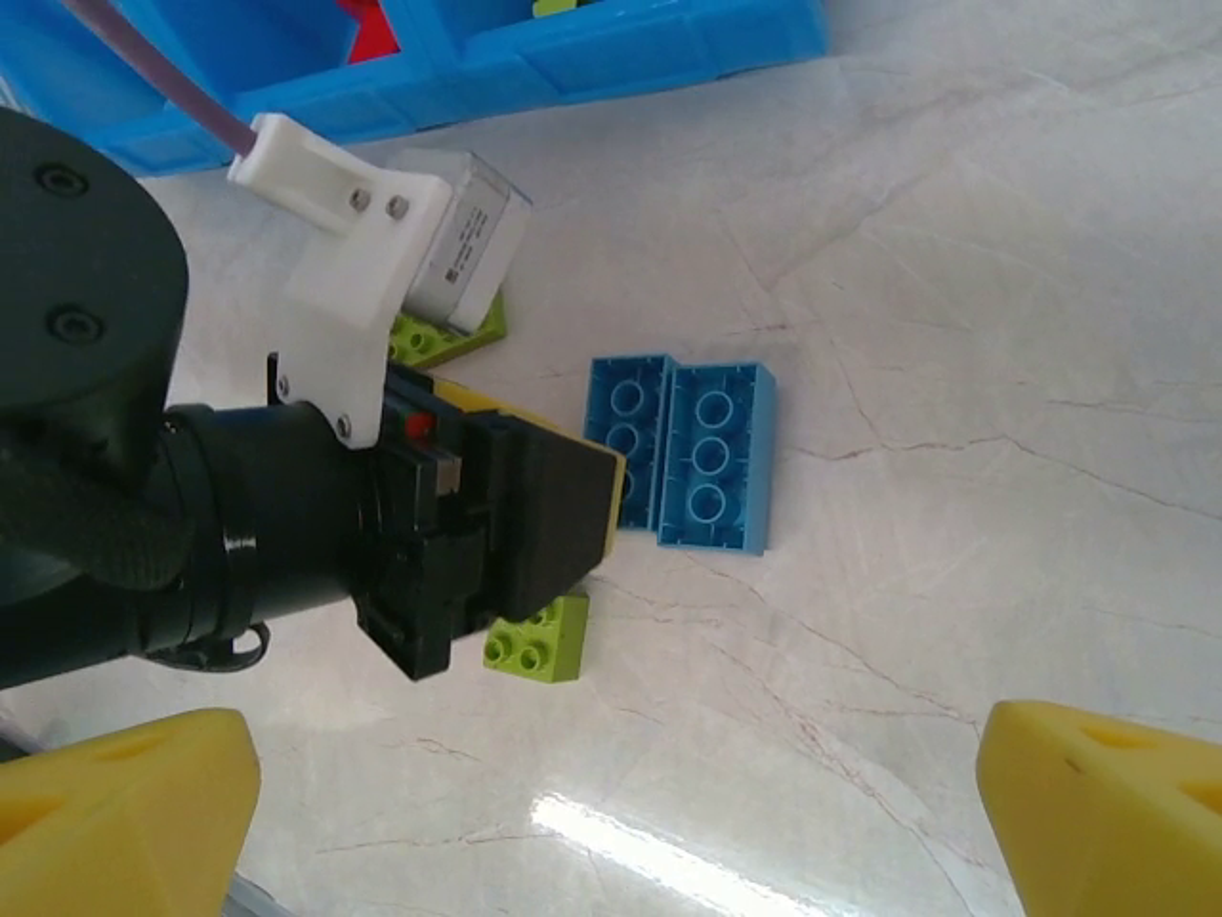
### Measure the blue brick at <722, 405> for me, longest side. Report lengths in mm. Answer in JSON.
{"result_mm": 62}

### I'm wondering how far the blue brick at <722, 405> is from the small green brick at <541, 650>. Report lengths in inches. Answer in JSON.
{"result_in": 4.3}

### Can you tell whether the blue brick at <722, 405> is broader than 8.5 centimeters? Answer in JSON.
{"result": false}

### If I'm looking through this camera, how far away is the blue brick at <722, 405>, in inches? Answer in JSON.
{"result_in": 10.3}

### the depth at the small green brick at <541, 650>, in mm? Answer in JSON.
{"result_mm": 270}

